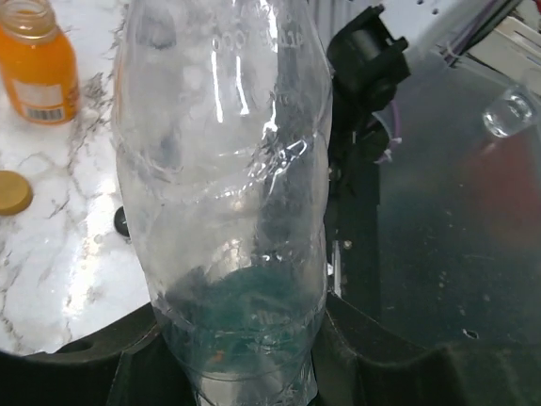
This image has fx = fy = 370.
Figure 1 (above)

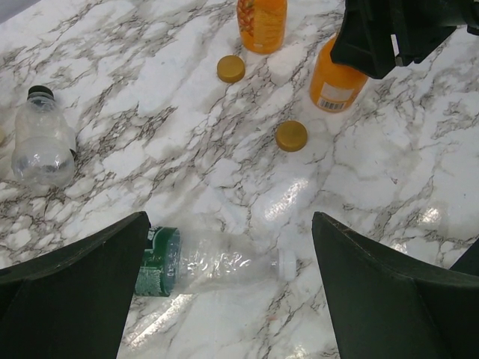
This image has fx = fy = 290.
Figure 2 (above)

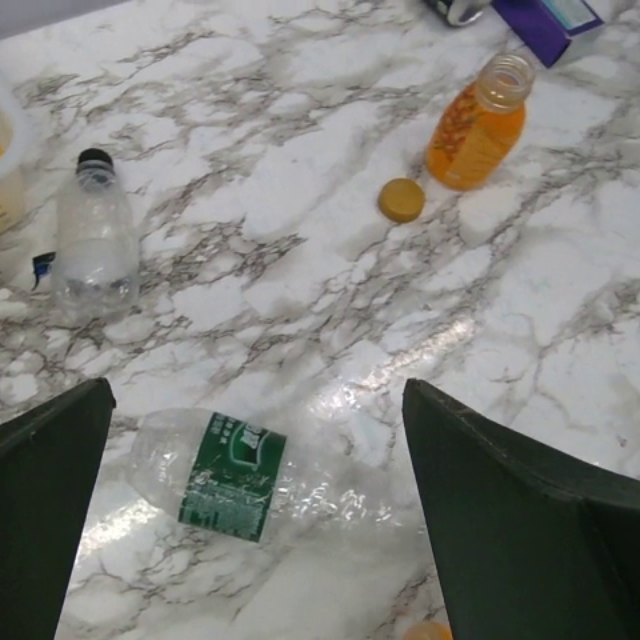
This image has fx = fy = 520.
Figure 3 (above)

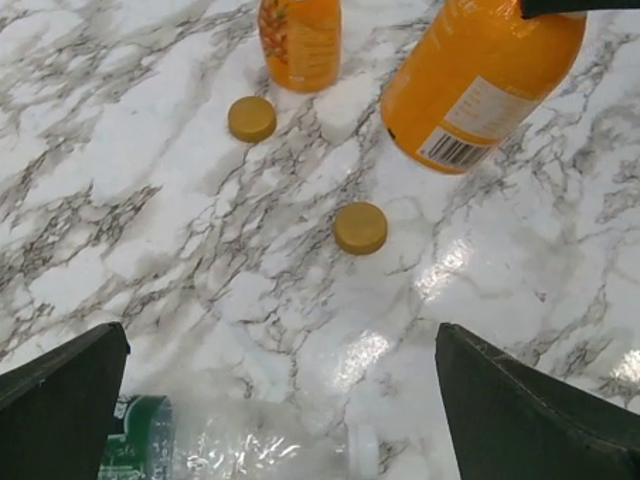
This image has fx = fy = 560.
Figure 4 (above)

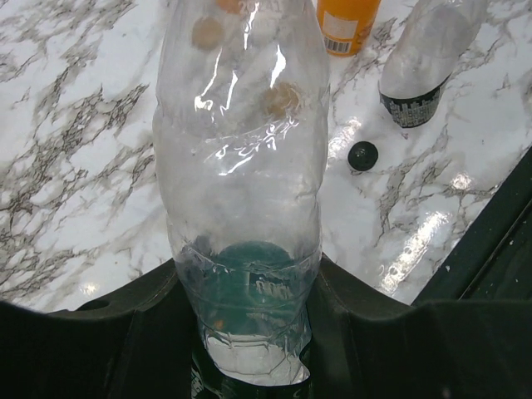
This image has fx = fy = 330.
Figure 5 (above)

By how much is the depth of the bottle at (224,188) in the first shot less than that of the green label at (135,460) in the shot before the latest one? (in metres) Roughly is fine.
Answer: 0.23m.
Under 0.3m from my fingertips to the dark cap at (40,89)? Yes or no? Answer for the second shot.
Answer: No.
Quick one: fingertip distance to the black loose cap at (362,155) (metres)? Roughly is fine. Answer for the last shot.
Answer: 0.22m.
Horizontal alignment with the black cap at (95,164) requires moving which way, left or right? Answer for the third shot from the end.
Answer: Left.
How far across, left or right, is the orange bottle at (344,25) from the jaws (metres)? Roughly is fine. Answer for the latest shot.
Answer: 0.08m to the right.
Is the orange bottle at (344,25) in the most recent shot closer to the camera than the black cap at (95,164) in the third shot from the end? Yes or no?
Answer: Yes.
